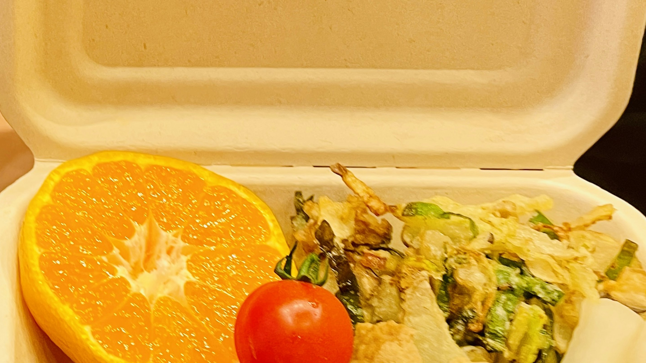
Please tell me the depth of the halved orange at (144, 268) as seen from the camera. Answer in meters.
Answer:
Estimated at 0.219 m.
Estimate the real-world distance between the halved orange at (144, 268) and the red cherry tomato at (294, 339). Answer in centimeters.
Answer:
About 4.9 cm apart.
